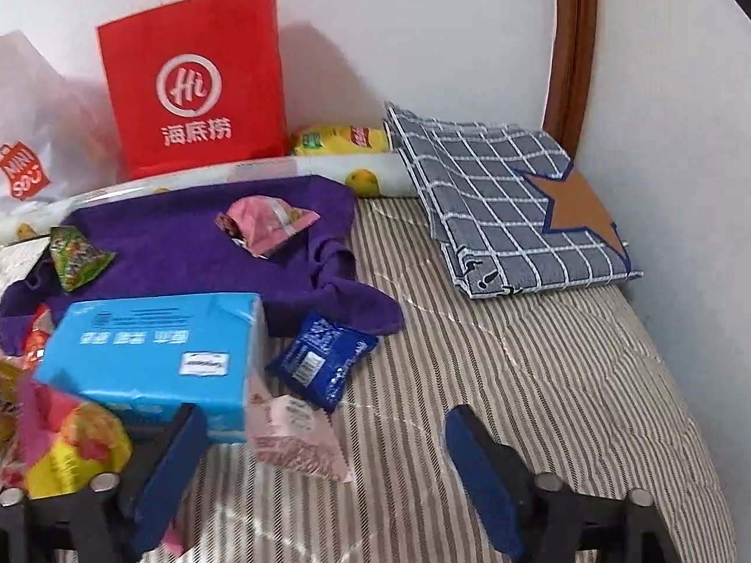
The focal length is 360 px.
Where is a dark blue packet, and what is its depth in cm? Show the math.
Pixel: (320, 357)
Edge pixels: (294, 338), (349, 374)
Size in pixels = sqrt((349 - 294)**2 + (374 - 338)**2) = 66 px
Real size ~ 4.5 cm
Depth = focal length * real size / size in pixels = 360 * 4.5 / 66 = 24.5 cm
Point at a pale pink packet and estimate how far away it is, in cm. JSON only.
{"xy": [297, 433], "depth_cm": 17.9}
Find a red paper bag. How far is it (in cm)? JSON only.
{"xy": [197, 82], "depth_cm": 35.4}
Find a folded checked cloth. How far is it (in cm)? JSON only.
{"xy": [502, 199], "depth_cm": 36.2}
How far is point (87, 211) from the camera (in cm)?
38.5
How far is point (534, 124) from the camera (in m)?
0.509
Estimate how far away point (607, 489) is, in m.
0.170
